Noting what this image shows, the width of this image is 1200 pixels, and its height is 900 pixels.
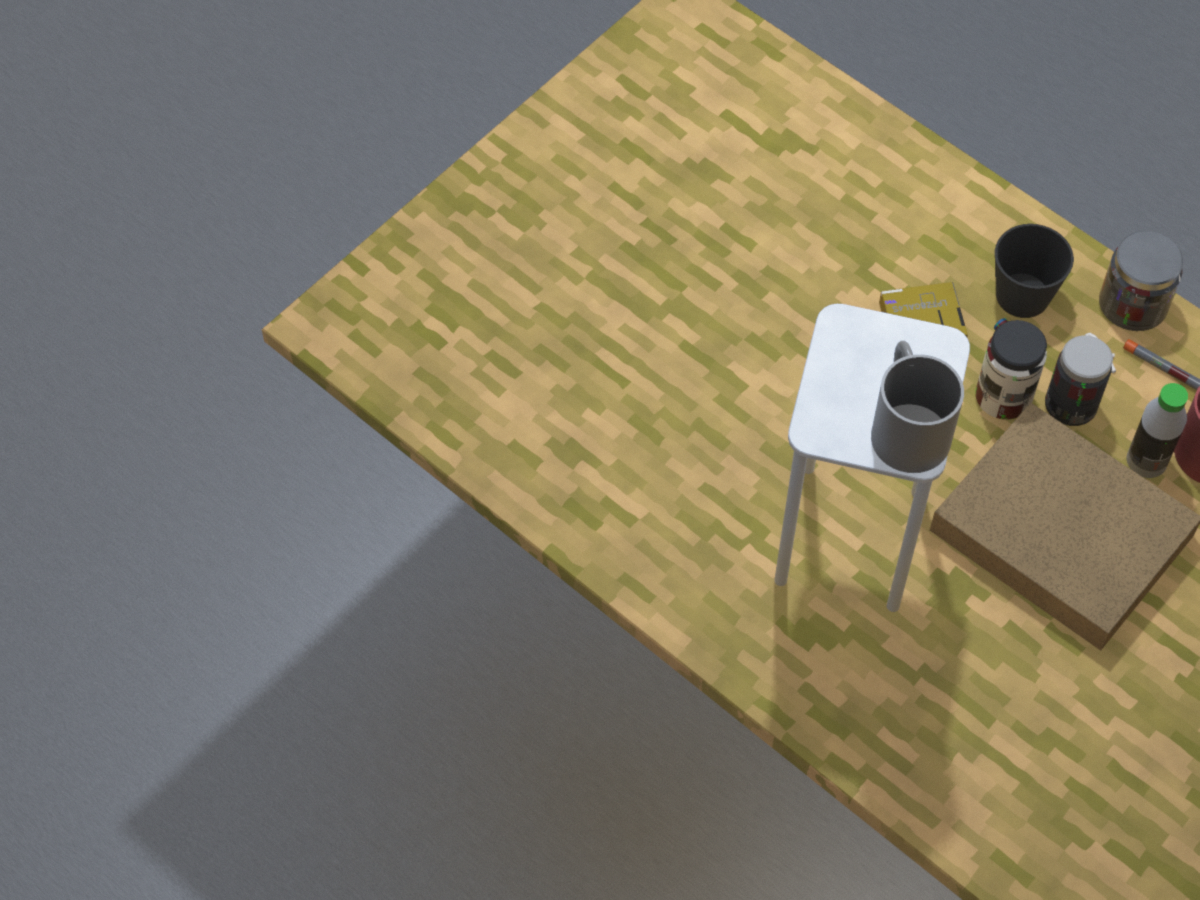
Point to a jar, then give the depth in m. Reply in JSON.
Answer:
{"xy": [1079, 380], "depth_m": 2.571}

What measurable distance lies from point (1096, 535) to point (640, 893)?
40.08 inches

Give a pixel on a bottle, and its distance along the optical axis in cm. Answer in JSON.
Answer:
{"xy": [1158, 432], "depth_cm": 253.8}

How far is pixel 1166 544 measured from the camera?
2527 mm

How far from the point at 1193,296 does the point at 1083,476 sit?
4.279 ft

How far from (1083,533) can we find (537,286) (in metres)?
0.702

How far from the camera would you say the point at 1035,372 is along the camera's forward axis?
2.575 m

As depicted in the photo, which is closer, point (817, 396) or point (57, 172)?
point (817, 396)

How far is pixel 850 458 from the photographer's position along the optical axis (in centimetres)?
227.3

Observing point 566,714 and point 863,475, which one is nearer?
point 863,475

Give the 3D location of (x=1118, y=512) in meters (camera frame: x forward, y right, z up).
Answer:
(2.547, 0.571, -0.069)

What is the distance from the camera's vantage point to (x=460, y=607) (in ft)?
11.411

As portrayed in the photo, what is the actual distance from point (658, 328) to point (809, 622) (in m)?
0.415

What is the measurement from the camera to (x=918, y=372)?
2.248 m

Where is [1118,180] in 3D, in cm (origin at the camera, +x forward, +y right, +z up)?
(388.8, 87.1, 45.3)

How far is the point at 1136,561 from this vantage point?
2.517 m

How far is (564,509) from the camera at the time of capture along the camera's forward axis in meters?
2.596

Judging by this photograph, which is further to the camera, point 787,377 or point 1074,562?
point 787,377

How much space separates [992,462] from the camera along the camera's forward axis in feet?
8.460
